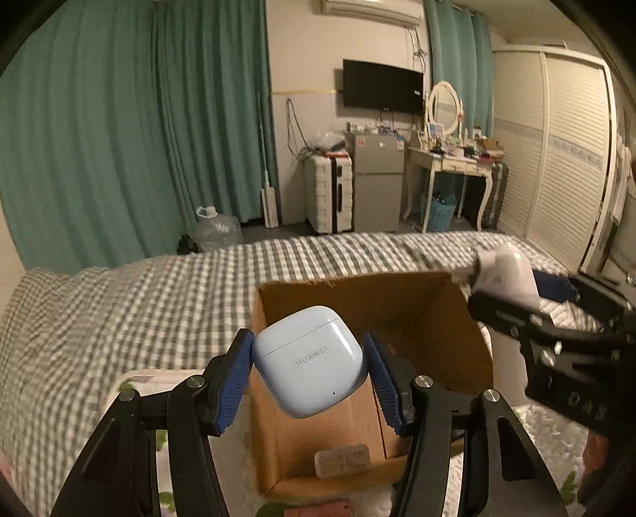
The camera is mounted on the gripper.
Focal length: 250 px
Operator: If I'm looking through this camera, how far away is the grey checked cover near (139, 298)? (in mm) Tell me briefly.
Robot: Roughly 341 millimetres from the viewpoint.
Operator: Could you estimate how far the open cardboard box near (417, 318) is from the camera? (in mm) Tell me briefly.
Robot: 303 millimetres or so.
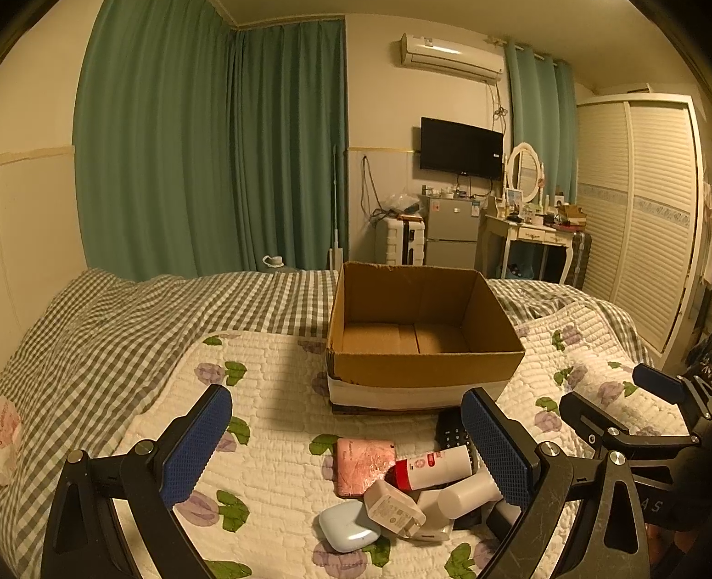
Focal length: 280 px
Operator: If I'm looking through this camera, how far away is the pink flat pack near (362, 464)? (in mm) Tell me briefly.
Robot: Roughly 247 millimetres from the viewpoint.
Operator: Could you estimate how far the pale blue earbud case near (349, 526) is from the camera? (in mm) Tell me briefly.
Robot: 171 millimetres or so.
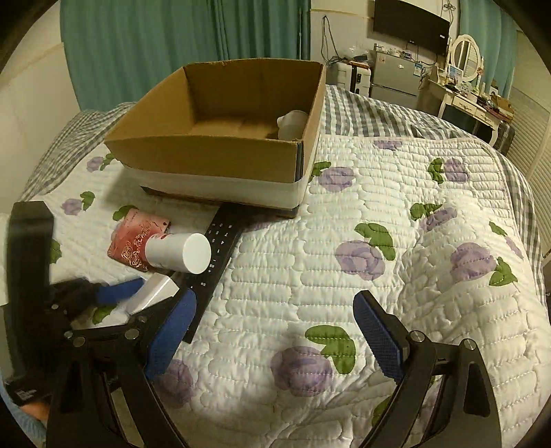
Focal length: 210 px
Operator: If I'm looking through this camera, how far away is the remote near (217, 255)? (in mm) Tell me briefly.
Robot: Roughly 188 millimetres from the viewpoint.
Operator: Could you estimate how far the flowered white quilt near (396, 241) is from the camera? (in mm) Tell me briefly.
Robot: 185 millimetres or so.
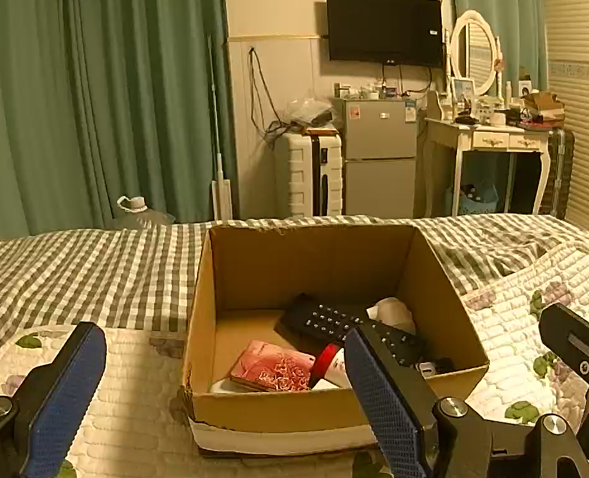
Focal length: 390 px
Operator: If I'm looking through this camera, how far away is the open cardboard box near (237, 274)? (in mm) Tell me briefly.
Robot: Roughly 387 millimetres from the viewpoint.
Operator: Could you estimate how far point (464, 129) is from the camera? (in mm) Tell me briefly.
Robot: 1794 millimetres or so.
